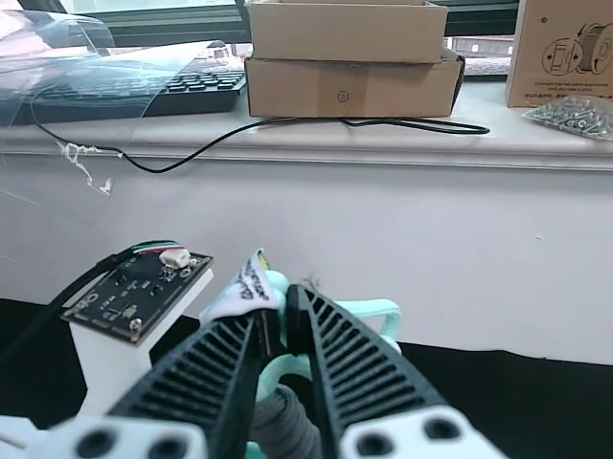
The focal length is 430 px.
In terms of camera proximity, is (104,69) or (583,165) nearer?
(583,165)

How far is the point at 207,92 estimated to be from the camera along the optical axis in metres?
0.378

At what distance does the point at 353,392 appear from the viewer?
8.7 cm

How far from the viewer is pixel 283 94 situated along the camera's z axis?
1.092 ft

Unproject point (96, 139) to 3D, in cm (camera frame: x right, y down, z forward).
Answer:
(-17.7, -7.2, 37.2)

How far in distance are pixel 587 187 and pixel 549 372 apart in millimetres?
239

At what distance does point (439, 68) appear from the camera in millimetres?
321

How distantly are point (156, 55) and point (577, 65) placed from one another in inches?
15.40

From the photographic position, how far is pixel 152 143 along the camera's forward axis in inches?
14.22

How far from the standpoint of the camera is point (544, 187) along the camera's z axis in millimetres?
336

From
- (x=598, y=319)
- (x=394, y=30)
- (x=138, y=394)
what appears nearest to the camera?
(x=138, y=394)

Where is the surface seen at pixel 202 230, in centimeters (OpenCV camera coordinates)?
(-9.8, 0.7, 42.3)

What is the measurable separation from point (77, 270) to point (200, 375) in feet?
1.487

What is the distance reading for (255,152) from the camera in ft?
1.155

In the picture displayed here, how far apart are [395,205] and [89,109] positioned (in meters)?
0.281

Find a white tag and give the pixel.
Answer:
(245, 284)

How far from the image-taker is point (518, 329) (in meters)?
0.443

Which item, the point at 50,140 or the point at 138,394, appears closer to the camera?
the point at 138,394
